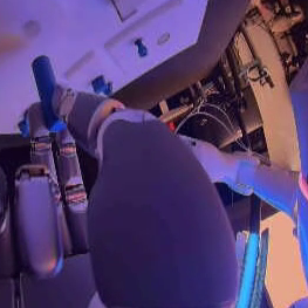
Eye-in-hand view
Q1. Please tell me the depth of pixel column 175, row 40 as seen from the camera. Give it in inches. Round it.
A1. 11

Q2. Depth reading at pixel column 180, row 78, in inches? Round it.
A2. 22

Q3. Give me the depth of pixel column 61, row 43. Give it in inches. Round it.
A3. 5

